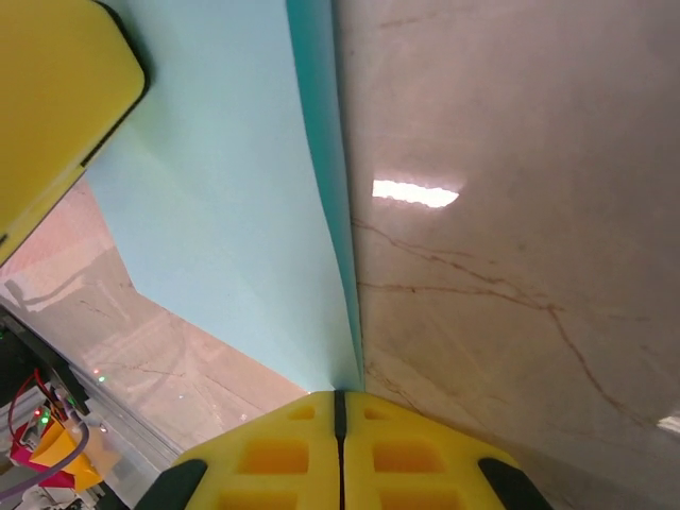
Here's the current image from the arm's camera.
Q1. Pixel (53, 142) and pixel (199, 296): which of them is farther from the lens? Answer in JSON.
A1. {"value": "pixel (199, 296)"}

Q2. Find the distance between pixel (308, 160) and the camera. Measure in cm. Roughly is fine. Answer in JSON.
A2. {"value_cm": 6}

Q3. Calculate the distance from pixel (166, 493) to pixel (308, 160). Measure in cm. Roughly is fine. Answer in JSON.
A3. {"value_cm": 5}

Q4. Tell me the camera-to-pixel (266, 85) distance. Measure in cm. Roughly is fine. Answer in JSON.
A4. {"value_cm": 6}

